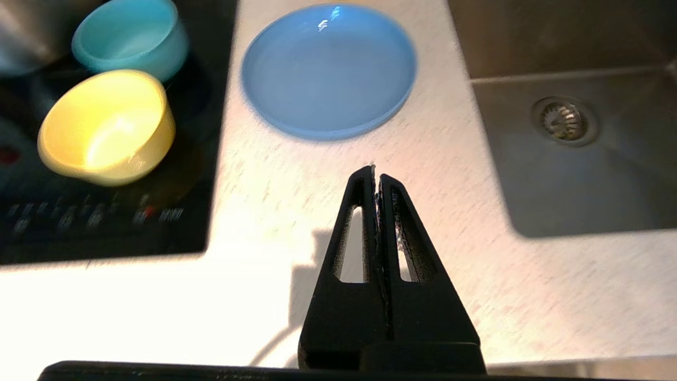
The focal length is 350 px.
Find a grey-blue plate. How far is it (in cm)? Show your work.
Position in the image: (329, 69)
Edge pixels: (241, 73), (415, 73)
Size in pixels = 415 - 241 = 174 px
Actual size ~ 20.2 cm
Distance from the camera = focal length * actual size / size in pixels = 350 * 20.2 / 174 = 40.6 cm
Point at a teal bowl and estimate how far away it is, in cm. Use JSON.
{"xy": [131, 38], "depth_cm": 43.3}
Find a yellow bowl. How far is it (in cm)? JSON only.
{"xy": [106, 127], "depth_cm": 38.2}
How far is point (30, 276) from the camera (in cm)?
32.8
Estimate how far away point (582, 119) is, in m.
0.627
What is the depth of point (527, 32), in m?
0.587
